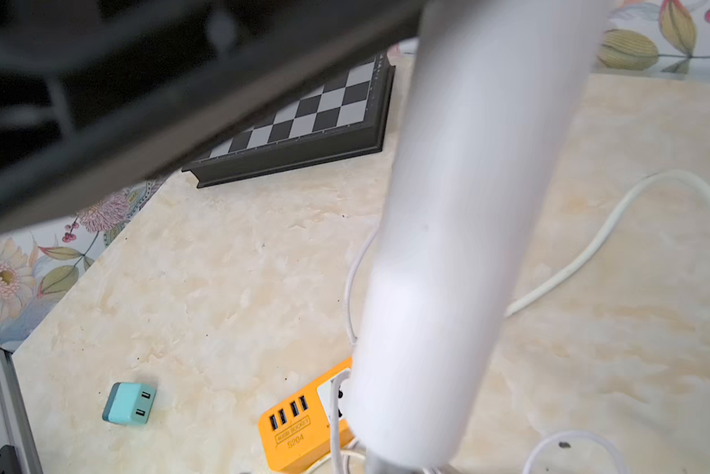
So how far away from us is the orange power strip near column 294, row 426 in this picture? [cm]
I'd estimate 31.5 centimeters.

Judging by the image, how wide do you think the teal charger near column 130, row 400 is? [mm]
48 millimeters wide.

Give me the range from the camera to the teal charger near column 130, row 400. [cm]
The depth is 42.0 centimeters.

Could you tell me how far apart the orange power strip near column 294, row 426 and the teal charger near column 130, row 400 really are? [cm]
Best guess: 21.9 centimeters.

